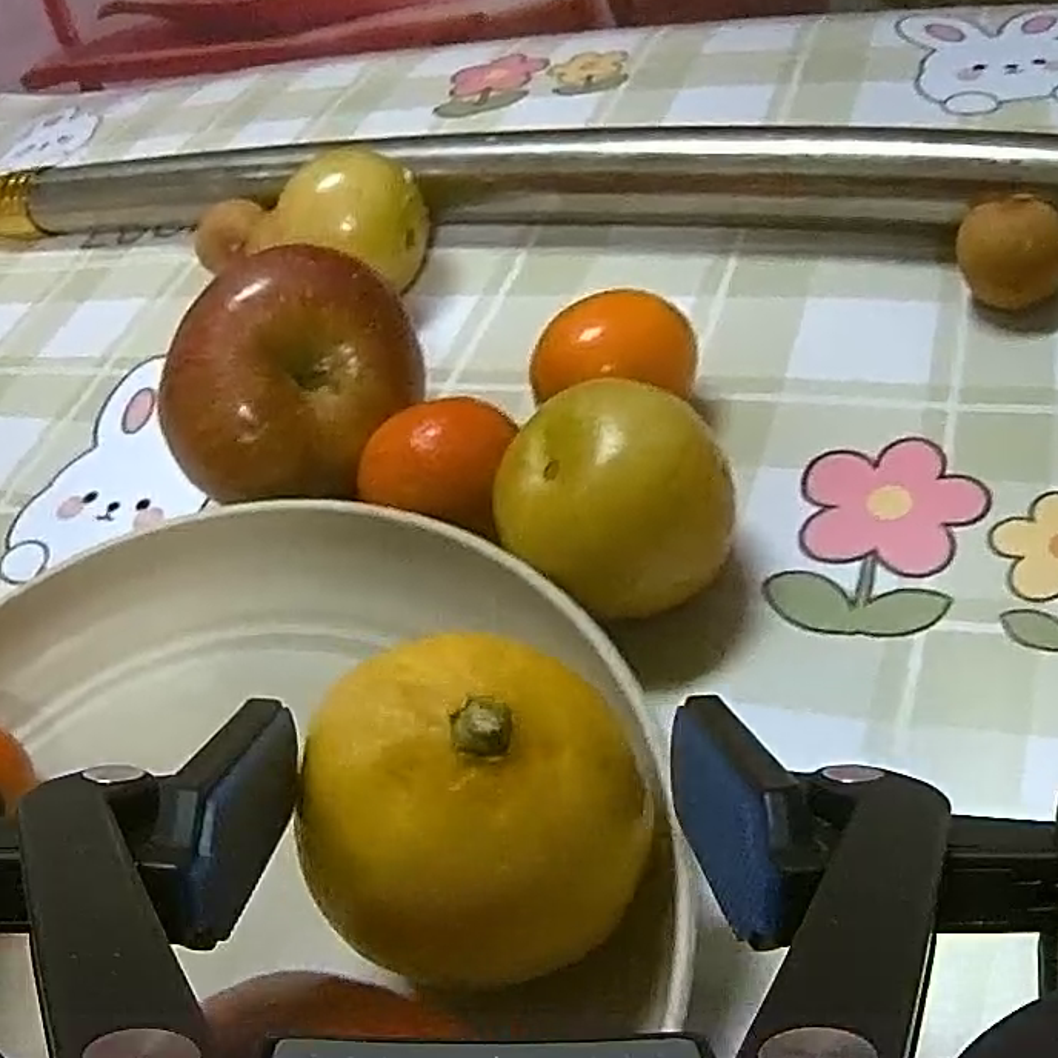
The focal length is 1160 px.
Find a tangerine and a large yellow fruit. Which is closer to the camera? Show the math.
Tangerine: at (625, 331), depth ≈ 26.2 cm
Large yellow fruit: at (615, 483), depth ≈ 21.6 cm
Compare the depths: 21.6 < 26.2
Answer: large yellow fruit
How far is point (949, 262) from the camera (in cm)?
29.4
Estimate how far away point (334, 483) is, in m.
0.264
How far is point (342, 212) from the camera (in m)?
0.329
